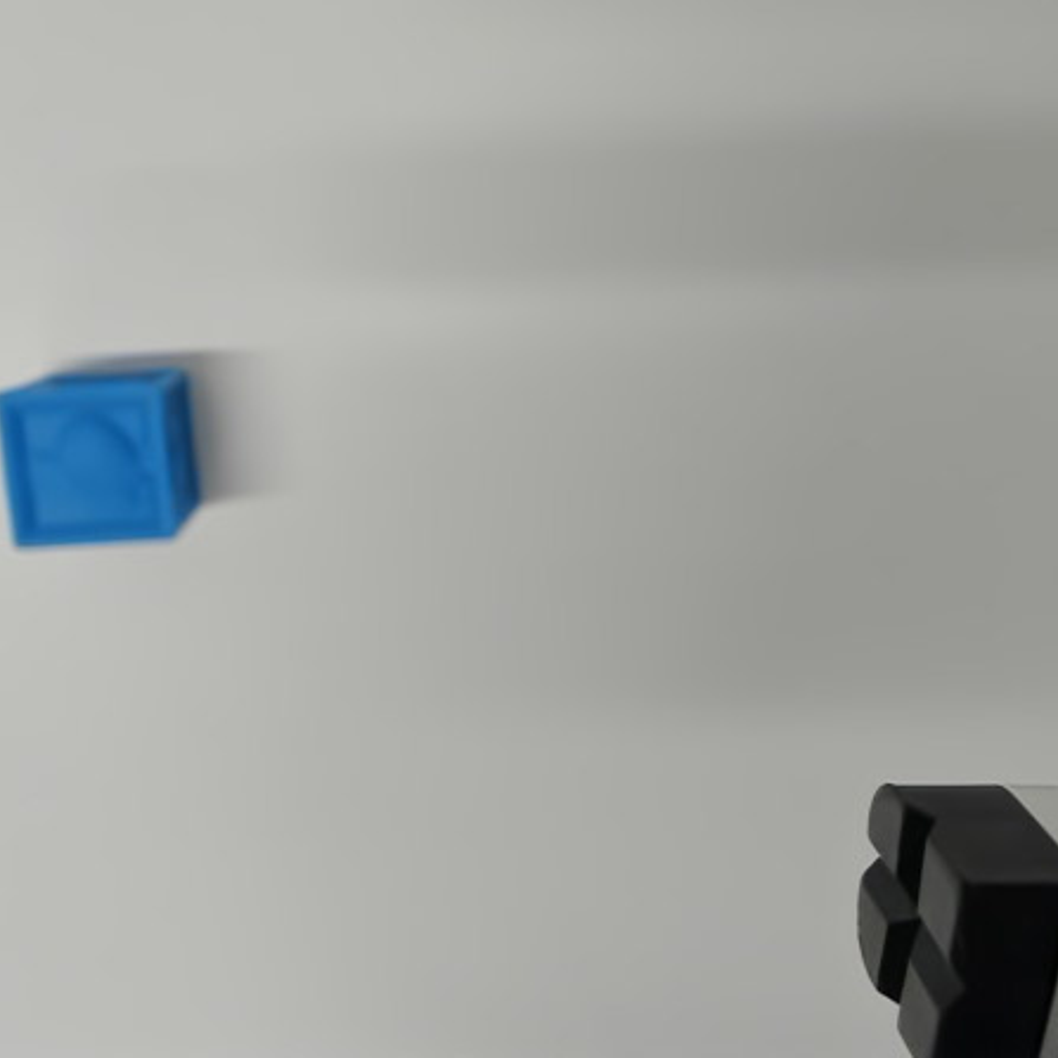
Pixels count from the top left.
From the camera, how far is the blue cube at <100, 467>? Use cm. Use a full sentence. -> The blue cube at <100, 467> has a depth from the camera of 40.0 cm.
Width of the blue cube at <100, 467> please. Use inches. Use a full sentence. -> To fit around the blue cube at <100, 467>, the fingers should spread 2.5 in.
